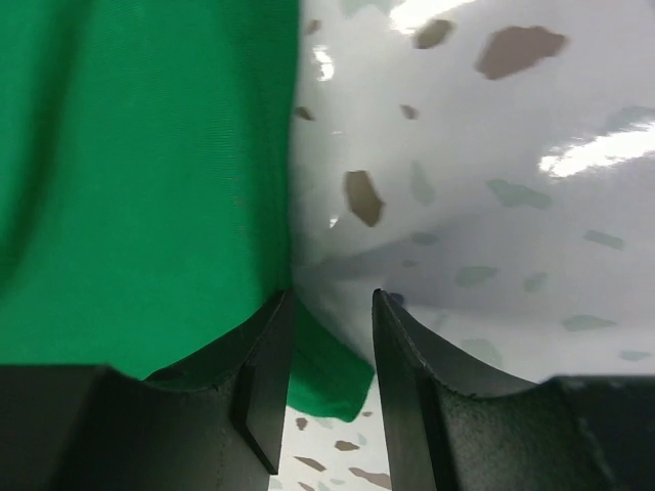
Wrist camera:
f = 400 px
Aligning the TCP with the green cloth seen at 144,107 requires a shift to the left.
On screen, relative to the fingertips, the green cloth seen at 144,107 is higher.
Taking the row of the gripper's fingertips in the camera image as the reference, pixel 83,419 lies below it.
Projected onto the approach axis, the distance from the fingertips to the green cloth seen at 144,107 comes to 5.4 cm.
